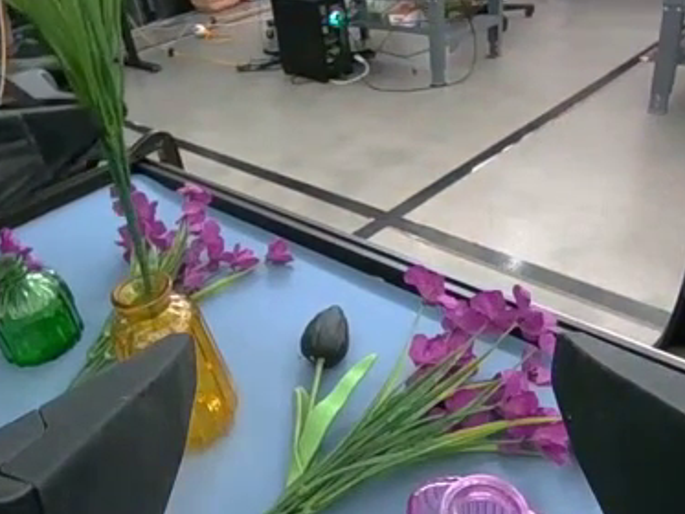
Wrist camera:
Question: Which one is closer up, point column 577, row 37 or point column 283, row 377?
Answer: Looks like point column 283, row 377.

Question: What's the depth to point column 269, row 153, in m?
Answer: Somewhere near 2.88 meters.

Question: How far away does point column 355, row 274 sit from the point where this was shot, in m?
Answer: 0.51 meters or so.

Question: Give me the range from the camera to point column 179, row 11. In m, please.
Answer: Its depth is about 5.41 meters.

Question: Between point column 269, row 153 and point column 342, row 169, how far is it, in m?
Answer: They're about 0.46 meters apart.

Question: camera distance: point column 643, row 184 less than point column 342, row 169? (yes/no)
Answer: yes

